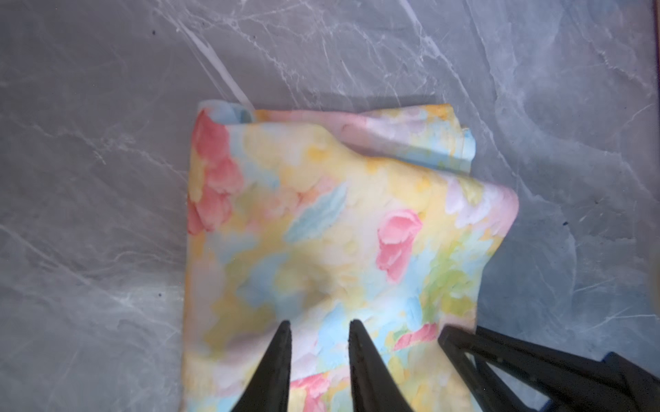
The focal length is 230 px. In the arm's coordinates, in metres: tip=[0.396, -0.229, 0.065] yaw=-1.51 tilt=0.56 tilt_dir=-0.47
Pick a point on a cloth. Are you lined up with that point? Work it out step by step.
Cloth: pixel (331, 235)
Where the gripper would land: (315, 319)
Offset right in the picture ~ 0.004 m
Offset up in the picture ~ 0.038 m
Picture right, in the arm's axes = (cos(yaw), sin(yaw)) = (cos(-1.51), sin(-1.51)) = (0.061, -0.998)
Picture up, in the arm's axes = (-sin(yaw), cos(yaw)) = (0.998, 0.061)
Move = offset right * picture right + offset up * picture up = 0.004 * (0.061, -0.998) + 0.038 * (0.998, 0.061) = (0.038, -0.002) m
New position = tip + move = (0.396, -0.229) + (0.038, -0.002) = (0.434, -0.231) m
Length of the move = sqrt(0.038**2 + (-0.002)**2) = 0.038 m
Lined up (within 0.02 m)? 0.038 >= 0.02, so no
